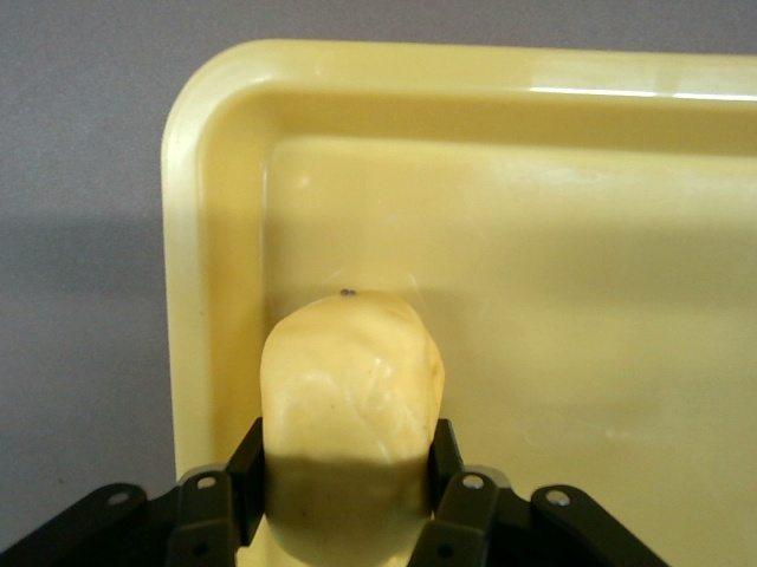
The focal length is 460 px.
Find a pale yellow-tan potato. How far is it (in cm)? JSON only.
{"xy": [353, 378], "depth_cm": 13.2}
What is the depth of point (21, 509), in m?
0.213
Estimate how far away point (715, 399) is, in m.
0.180
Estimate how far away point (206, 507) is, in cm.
10.6
